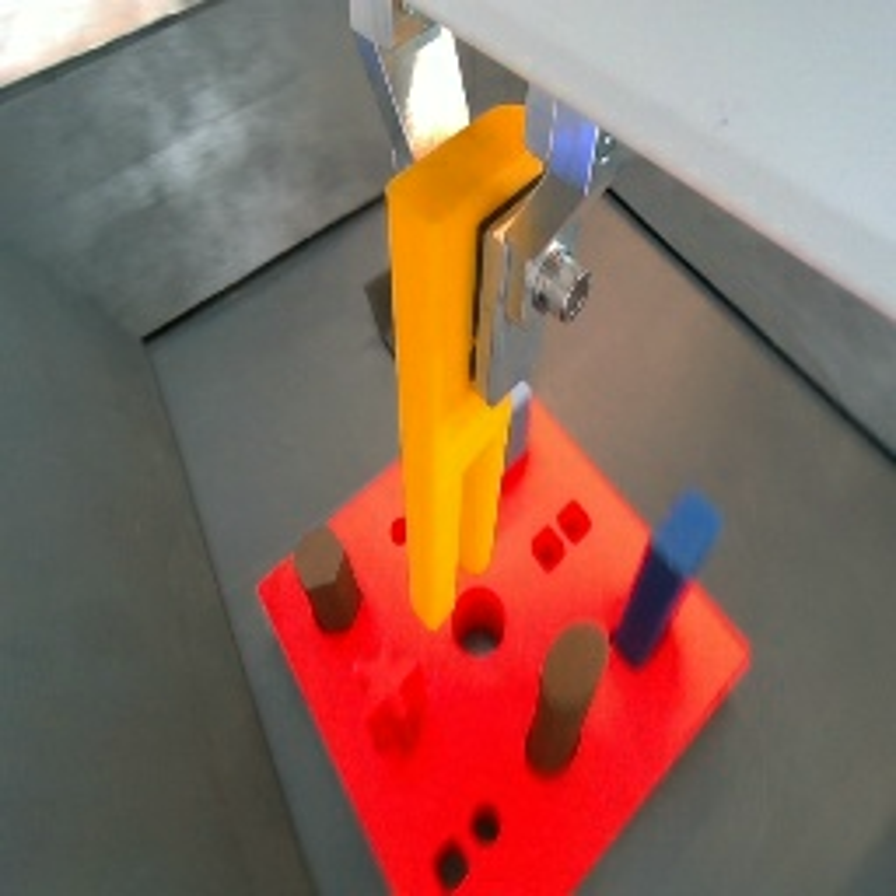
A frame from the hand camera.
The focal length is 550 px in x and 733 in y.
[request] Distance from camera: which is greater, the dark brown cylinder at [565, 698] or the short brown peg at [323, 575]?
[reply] The short brown peg
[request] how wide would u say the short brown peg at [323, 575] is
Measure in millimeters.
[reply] 29 mm
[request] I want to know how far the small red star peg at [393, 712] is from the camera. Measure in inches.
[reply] 11.3 in
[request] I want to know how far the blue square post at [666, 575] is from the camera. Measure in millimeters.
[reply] 263 mm
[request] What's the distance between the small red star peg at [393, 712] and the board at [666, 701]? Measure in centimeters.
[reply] 16.4 cm
